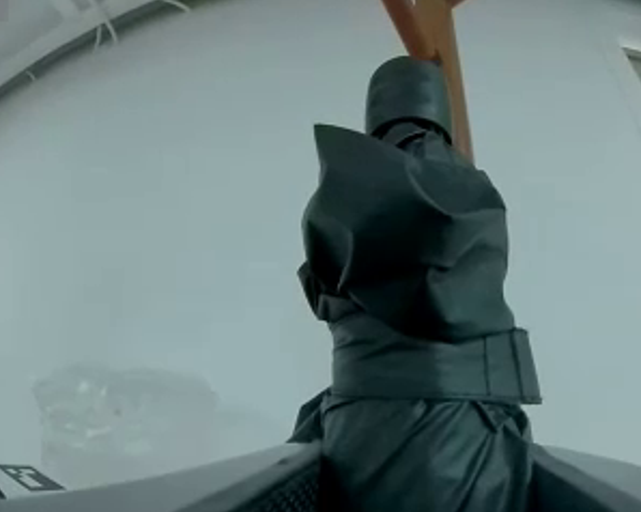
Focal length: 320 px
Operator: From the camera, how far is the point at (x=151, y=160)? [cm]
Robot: Somewhere near 89.7 centimetres.
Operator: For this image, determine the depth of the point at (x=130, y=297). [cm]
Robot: Depth: 75.3 centimetres.
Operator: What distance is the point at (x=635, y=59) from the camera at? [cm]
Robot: Its depth is about 81.0 centimetres.
